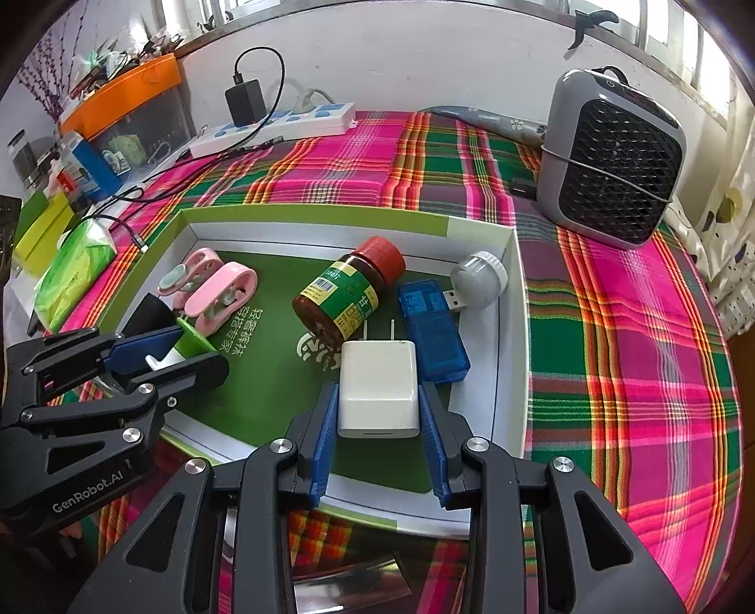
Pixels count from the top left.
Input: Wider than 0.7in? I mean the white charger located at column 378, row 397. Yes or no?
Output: yes
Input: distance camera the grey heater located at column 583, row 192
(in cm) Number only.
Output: 15.3
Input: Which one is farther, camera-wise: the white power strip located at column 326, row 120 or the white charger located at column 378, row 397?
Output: white power strip
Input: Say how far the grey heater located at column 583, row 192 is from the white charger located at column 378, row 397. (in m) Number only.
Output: 0.193
